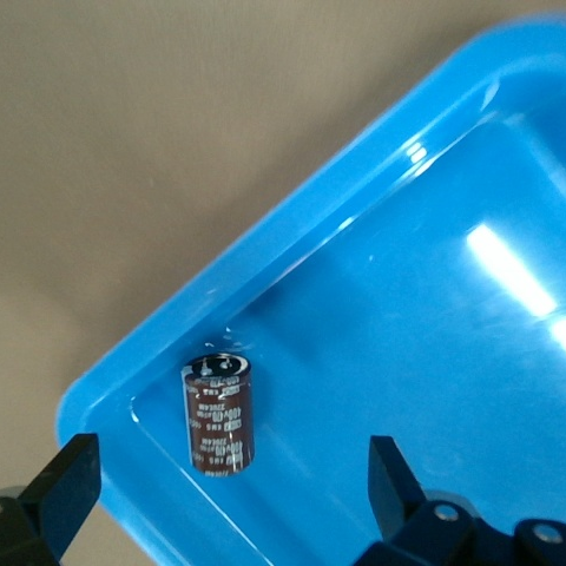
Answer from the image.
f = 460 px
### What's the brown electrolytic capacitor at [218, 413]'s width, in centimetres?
2.6 cm

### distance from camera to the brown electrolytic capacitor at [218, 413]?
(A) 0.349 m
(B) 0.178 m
B

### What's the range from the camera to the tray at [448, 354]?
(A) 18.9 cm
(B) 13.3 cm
A

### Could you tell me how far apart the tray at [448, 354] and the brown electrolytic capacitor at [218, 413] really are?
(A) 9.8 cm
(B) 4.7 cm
A

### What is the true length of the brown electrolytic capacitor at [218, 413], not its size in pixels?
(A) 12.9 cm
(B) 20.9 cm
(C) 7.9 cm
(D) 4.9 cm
D

